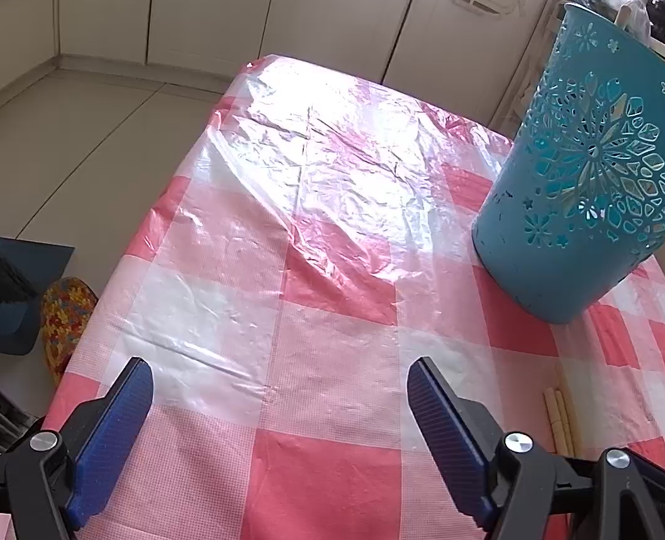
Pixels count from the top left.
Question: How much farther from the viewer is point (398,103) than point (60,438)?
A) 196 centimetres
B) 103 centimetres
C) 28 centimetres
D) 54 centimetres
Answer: C)

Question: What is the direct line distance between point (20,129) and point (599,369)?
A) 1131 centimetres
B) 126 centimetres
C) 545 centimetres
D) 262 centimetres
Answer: B)

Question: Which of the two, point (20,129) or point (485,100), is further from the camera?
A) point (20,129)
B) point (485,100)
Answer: B)

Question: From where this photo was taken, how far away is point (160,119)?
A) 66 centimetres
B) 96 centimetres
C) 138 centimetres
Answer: B)

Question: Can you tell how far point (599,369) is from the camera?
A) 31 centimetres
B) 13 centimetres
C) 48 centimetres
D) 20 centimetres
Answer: D)

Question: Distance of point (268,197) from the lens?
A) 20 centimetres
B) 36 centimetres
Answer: A)

